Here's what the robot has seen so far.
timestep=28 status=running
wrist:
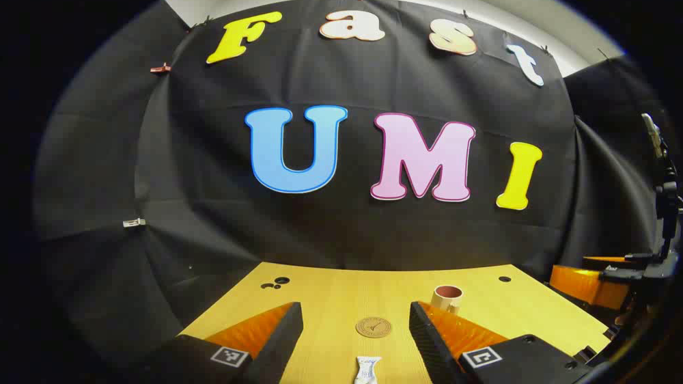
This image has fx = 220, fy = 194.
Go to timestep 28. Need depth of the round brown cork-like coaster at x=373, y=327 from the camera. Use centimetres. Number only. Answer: 42.9
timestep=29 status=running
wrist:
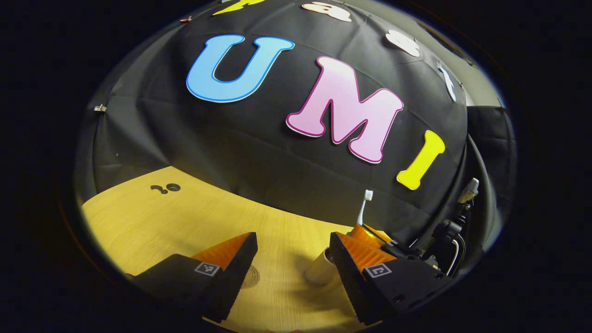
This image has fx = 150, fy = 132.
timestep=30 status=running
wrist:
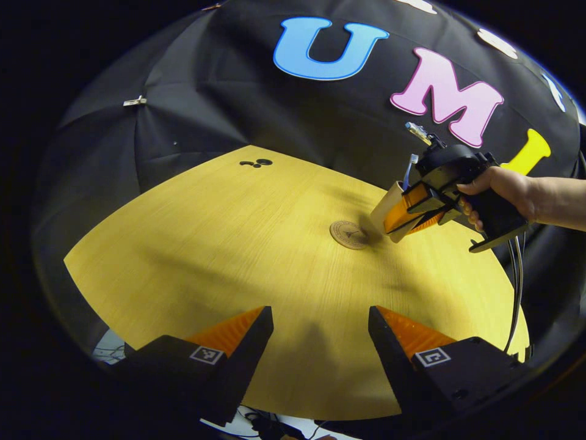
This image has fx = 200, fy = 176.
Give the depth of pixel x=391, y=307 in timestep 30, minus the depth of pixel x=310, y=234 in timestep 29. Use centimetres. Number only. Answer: -22.7
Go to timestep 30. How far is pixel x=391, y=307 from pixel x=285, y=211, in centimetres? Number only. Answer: 28.6
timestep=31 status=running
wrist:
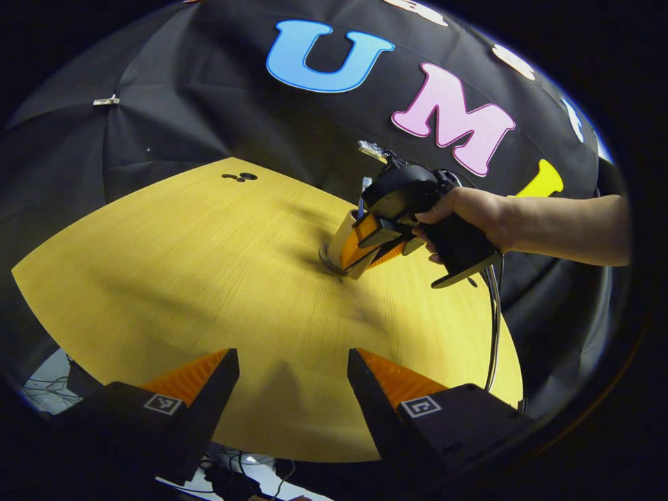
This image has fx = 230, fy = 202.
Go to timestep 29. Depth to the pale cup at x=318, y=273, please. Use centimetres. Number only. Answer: 23.6
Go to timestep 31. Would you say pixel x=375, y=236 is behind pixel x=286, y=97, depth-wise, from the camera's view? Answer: No
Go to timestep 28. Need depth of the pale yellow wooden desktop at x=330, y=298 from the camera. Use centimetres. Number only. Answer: 57.0
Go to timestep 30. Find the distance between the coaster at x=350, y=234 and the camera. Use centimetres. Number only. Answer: 38.3
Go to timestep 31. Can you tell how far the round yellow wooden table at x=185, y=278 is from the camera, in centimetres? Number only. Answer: 23.1
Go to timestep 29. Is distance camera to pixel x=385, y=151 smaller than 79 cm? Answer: Yes
